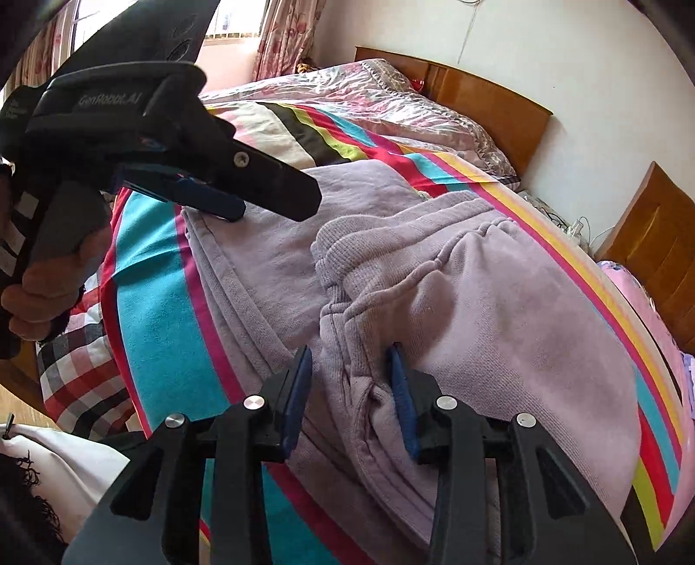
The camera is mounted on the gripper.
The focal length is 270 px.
does the spot at pixel (472,92) exceed 110 inches in distance from the camera
no

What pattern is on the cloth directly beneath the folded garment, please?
Multicoloured stripes

At what distance from the camera does the pants at (500,312) appear in inches? A rough figure will do. Answer in a sentence.
Its depth is about 4 inches.

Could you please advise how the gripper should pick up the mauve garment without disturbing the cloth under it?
Please pinch only the garment's raised folds gently, then lift slowly so that the cloth underneath isn't caught.

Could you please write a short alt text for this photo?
Black gripper jaws reach toward a folded, pale mauve garment lying on a colourful cloth in a bedroom.

Find the depth of the spot at pixel (146,403). Answer in inches. A rough figure will do. Tell me briefly.
About 4 inches from the camera.

